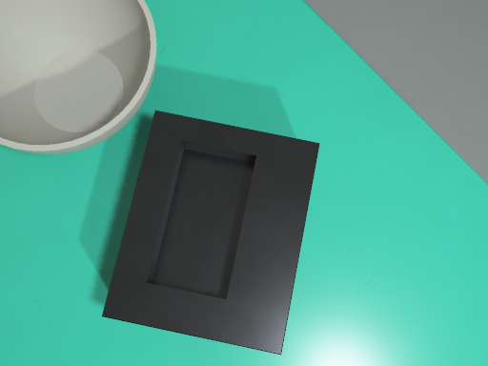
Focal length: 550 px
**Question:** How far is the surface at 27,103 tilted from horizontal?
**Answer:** approx. 54 deg

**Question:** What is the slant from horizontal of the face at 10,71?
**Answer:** approx. 58 deg

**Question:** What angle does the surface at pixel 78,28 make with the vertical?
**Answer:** approx. 33 deg

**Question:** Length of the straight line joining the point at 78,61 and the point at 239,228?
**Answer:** approx. 18 cm

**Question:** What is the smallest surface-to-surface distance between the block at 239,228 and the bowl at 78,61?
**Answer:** approx. 1 cm

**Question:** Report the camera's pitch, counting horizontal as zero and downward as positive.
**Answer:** approx. 77 deg

